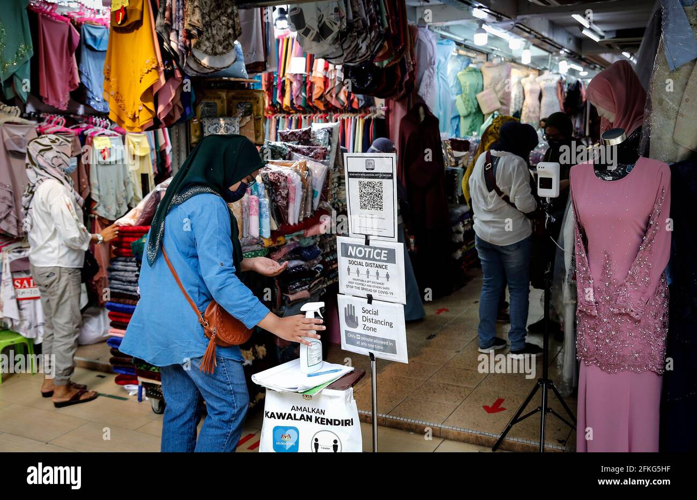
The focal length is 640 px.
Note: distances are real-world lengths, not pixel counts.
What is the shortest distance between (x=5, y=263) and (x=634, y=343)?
4.45 meters

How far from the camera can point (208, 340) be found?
2.59 metres

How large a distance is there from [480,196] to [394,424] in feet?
6.08

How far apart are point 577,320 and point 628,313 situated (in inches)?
18.5

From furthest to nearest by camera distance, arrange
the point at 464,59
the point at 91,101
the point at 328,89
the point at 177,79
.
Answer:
1. the point at 464,59
2. the point at 328,89
3. the point at 91,101
4. the point at 177,79

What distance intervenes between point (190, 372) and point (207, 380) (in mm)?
77

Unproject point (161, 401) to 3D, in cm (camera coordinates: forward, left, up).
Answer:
(415, 122, -98)

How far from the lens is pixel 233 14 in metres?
3.76

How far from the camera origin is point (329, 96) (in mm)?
6973

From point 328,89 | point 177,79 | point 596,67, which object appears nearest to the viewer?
point 177,79

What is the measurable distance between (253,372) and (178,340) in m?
1.42

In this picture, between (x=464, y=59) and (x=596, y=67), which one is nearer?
(x=464, y=59)

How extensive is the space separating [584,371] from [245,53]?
127 inches

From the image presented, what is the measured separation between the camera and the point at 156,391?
4.14 metres

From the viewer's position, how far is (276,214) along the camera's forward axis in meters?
4.16

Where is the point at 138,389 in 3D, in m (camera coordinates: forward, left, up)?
(4.46, 1.47, -0.97)

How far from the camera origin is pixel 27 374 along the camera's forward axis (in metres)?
5.02

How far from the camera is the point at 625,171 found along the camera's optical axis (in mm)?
2867

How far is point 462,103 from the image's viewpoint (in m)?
8.35

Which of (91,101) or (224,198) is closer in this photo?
(224,198)

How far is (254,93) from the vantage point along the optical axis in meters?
4.73

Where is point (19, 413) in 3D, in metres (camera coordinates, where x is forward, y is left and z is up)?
(4.28, 2.21, -1.10)

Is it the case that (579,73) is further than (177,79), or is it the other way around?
(579,73)
